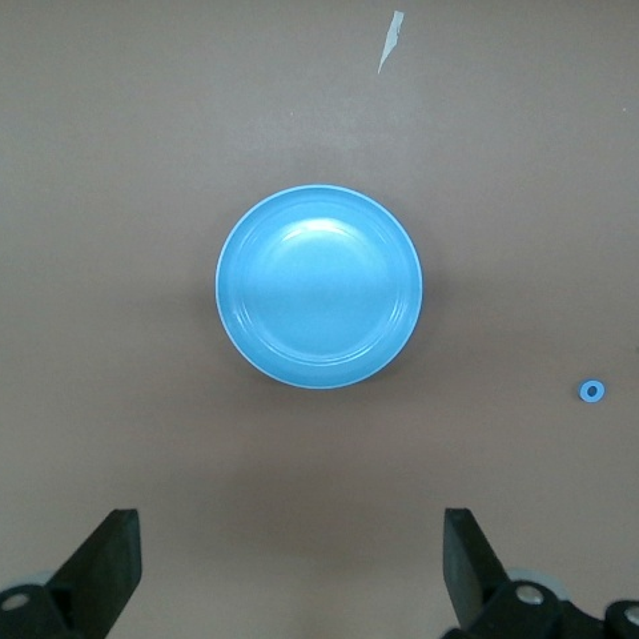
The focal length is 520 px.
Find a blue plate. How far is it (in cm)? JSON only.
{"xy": [318, 286], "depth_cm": 51.3}
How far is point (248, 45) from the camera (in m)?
0.470
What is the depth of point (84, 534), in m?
0.586
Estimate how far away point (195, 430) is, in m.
0.556
